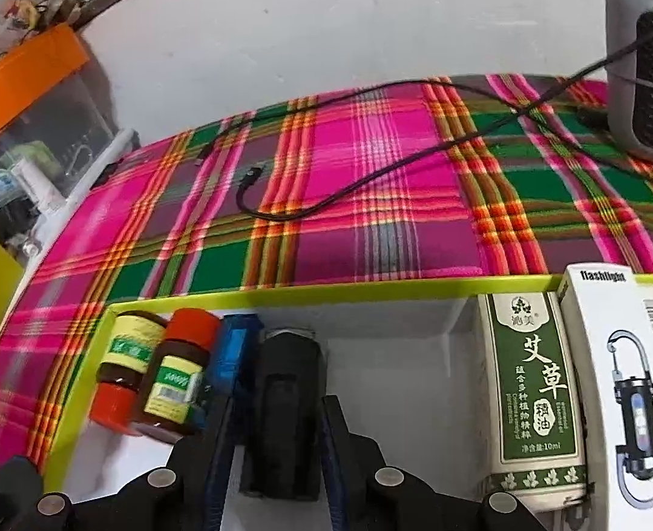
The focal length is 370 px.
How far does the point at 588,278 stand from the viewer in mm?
101

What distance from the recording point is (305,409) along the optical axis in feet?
0.413

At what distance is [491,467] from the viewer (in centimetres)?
8.4

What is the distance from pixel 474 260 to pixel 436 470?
0.101 meters

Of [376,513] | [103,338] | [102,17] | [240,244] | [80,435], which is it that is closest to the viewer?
[376,513]

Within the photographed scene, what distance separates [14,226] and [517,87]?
61.3 cm

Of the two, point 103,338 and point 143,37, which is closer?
point 103,338

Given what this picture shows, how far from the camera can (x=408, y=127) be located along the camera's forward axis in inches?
10.61

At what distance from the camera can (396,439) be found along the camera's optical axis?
12.5 cm

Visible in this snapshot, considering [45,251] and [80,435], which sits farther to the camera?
[45,251]

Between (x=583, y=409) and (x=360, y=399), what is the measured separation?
85 millimetres

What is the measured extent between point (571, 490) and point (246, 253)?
0.642 feet

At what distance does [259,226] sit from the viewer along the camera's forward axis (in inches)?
8.95

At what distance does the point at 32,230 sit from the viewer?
37.4 centimetres

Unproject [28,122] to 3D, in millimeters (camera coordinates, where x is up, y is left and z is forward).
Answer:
(198, 364, 335)

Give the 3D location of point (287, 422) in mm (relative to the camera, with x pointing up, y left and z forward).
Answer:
(-54, 13, 121)

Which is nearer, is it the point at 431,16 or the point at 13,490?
the point at 13,490

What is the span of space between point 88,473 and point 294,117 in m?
0.319

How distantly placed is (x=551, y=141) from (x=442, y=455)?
22.5 centimetres

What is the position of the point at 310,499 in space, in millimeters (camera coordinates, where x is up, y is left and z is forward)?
(-79, 4, 109)

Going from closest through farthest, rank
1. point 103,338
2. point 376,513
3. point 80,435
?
point 376,513 < point 80,435 < point 103,338

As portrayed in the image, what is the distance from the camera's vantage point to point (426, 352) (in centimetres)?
14.5

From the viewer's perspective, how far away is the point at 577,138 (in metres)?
0.221
